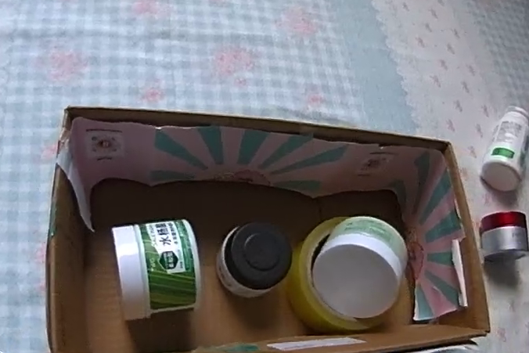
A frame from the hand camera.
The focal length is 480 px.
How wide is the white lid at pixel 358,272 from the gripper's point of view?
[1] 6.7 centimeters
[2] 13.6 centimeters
[1] 6.7 centimeters
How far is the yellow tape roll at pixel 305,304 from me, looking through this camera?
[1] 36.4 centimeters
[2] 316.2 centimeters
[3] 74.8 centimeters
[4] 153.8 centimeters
[1] 36.4 centimeters
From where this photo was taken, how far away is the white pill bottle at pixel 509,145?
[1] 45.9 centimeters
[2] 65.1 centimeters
[1] 45.9 centimeters
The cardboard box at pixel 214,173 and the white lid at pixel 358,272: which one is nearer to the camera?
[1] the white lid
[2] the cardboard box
[1] the white lid
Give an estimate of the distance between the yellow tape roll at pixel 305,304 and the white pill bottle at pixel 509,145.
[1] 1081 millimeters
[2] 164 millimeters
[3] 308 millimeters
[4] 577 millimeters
[3] 308 millimeters
